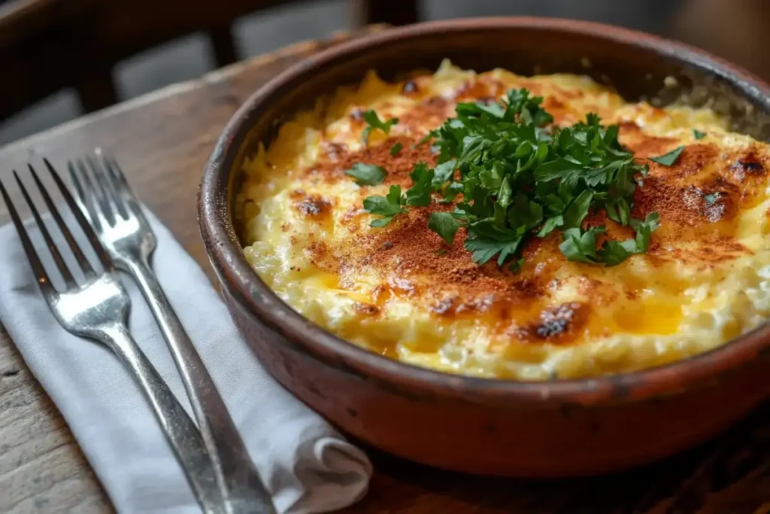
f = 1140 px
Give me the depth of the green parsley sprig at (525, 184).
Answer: ~37.6 cm
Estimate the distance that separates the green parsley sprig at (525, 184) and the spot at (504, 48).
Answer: ~10.6 cm
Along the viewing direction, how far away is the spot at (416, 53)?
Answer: ~46.3 cm
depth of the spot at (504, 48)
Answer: ~46.3 cm
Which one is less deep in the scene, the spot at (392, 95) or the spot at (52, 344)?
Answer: the spot at (52, 344)
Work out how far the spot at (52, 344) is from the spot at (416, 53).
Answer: ~18.8 cm
